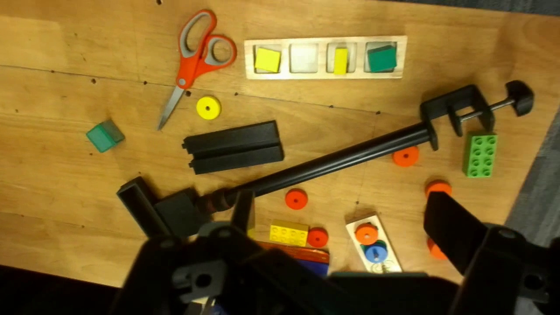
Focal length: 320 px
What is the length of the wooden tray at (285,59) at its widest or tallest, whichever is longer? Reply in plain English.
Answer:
The longest measurement of the wooden tray at (285,59) is around 0.22m.
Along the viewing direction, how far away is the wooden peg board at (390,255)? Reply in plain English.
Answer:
The scene depth at the wooden peg board at (390,255) is 0.55m.
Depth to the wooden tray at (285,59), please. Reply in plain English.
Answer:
Relative to the camera, the wooden tray at (285,59) sits at a depth of 0.45m.
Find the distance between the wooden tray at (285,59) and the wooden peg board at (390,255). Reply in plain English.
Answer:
Straight-line distance, the wooden tray at (285,59) to the wooden peg board at (390,255): 0.37m.
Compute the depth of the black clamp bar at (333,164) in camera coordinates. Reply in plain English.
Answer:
The black clamp bar at (333,164) appears at a camera distance of 0.47m.
